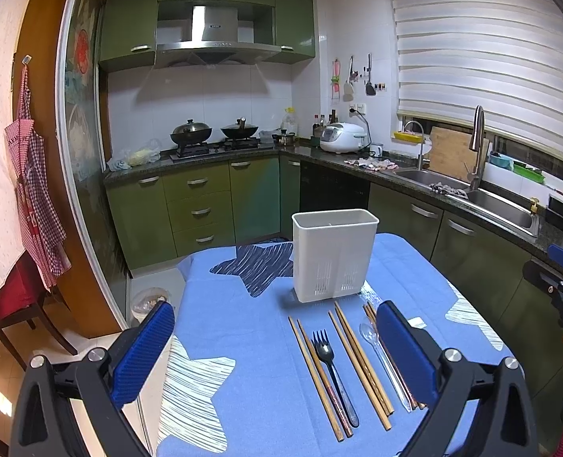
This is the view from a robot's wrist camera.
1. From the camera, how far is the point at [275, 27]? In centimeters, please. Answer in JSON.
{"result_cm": 148.3}
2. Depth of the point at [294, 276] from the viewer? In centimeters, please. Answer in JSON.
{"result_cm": 44.4}
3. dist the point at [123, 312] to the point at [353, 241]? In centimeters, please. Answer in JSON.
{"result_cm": 134.5}
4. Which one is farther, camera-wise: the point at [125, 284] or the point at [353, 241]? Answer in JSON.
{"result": "point at [125, 284]"}
